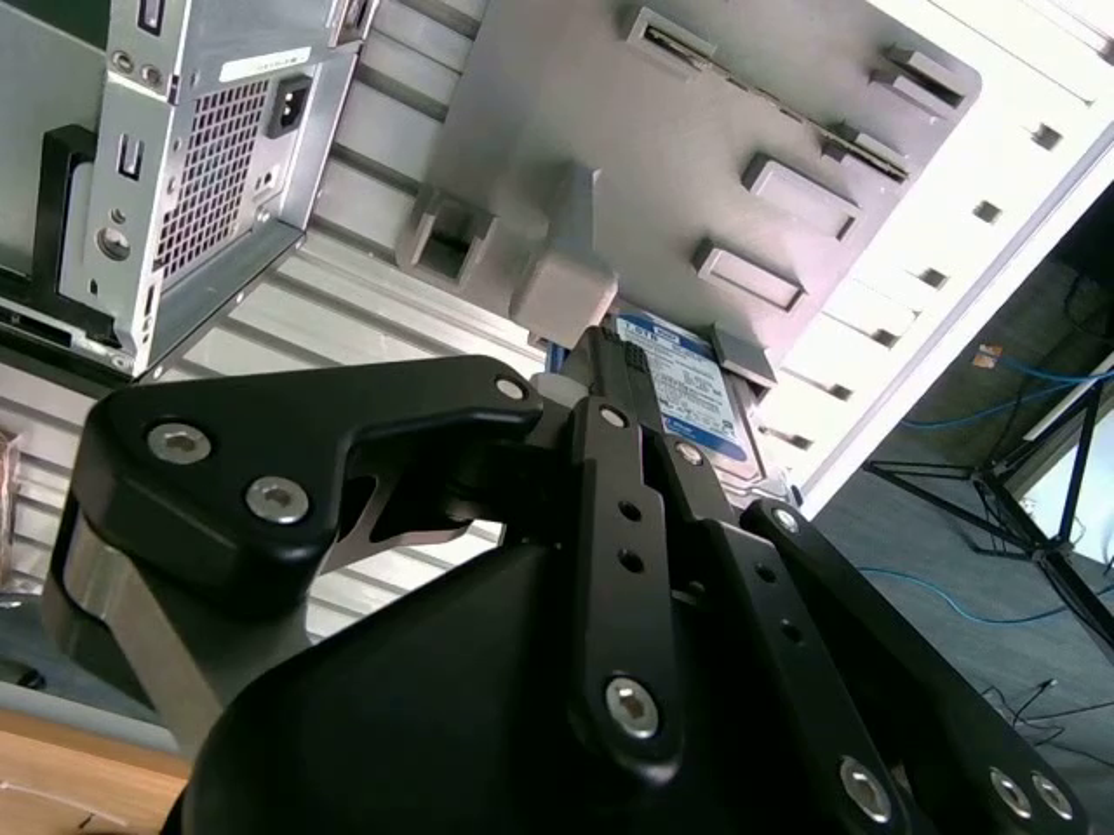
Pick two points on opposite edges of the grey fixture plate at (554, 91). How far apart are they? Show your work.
Actual size ≈ 22.4 cm
Edge pixels: (448, 116), (901, 196)
Size in the image = sqrt((901 - 448)^2 + (196 - 116)^2) = 460 px
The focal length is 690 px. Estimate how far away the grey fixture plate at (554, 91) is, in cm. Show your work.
Depth = focal length * actual size / size in the image = 690 * 22.4 / 460 = 33.6 cm
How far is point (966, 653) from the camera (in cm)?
168.4
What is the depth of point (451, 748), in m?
0.060
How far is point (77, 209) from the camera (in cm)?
18.8
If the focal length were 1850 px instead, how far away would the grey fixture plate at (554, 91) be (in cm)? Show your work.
Depth = focal length * actual size / size in the image = 1850 * 22.4 / 460 = 90.1 cm
